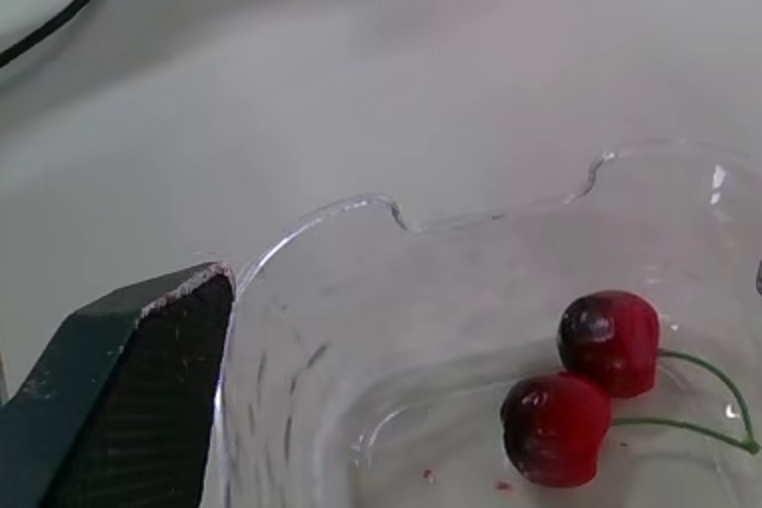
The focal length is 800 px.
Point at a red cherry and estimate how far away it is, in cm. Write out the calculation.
Pixel: (609, 333)
Edge pixels: (609, 291), (609, 393)
Apparent size = 393 − 291 = 102 px
True size ≈ 2.9 cm
Depth = focal length × true size ÷ apparent size = 800 × 2.9 ÷ 102 = 22.7 cm
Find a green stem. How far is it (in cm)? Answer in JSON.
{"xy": [745, 443], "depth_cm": 22.3}
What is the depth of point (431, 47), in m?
0.336
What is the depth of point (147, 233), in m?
0.293
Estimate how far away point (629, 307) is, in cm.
23.0
